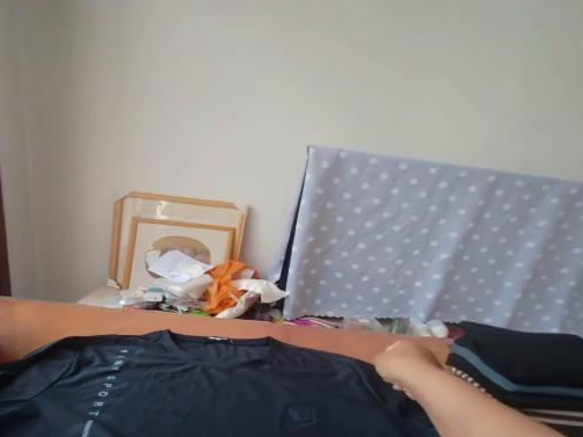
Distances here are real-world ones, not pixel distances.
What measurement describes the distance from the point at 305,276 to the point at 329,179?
419mm

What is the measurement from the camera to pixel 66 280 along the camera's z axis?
4.692 feet

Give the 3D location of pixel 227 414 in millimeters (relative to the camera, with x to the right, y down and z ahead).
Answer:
(-74, 304, 379)

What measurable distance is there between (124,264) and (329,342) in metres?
1.081

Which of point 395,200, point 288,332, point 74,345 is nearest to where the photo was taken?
point 74,345

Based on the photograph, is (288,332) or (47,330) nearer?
(47,330)

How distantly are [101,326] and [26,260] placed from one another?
1122mm

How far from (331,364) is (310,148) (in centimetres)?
85.6

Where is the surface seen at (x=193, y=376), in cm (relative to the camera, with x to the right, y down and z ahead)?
(-13.3, 28.6, 45.2)

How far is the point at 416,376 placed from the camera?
39.0cm

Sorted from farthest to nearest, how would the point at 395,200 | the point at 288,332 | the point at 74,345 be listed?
the point at 395,200 → the point at 288,332 → the point at 74,345

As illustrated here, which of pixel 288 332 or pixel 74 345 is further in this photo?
pixel 288 332

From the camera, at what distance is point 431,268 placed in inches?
52.44

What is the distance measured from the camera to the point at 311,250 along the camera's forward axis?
1226mm

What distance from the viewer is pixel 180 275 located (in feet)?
4.163

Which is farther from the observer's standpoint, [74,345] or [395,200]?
[395,200]

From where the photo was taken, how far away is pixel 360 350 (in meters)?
0.602

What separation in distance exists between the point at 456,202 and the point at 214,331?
100.9 cm

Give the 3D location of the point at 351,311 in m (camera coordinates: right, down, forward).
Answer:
(0.226, 0.457, 1.328)

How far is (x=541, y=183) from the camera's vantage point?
1.338m

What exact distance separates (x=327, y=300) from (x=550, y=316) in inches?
35.90

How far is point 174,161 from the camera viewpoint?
1.330 metres

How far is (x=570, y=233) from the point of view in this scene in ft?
4.555
